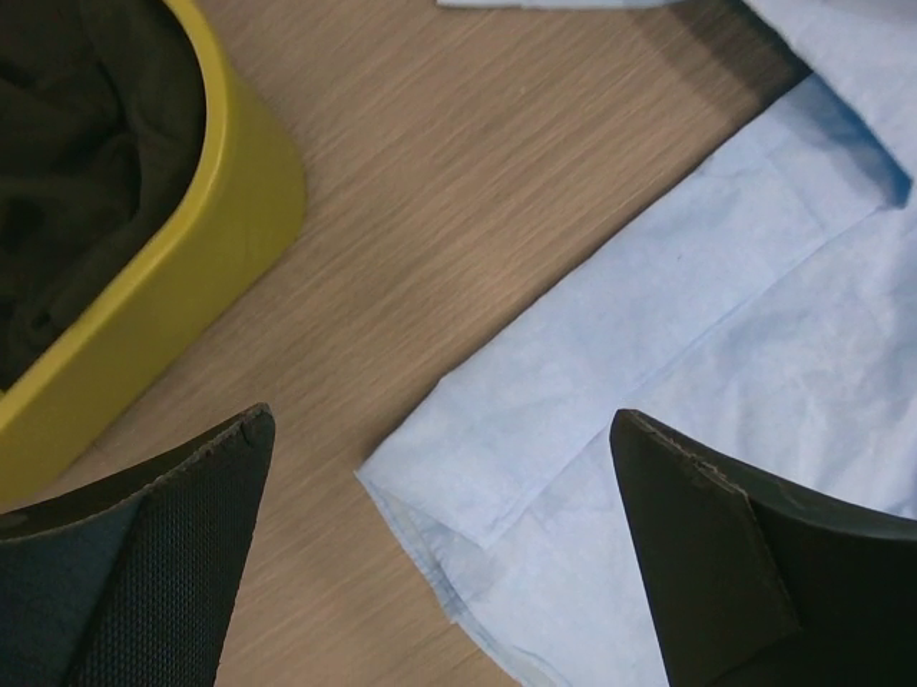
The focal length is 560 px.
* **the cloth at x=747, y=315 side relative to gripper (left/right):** right
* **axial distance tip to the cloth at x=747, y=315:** 0.171 metres
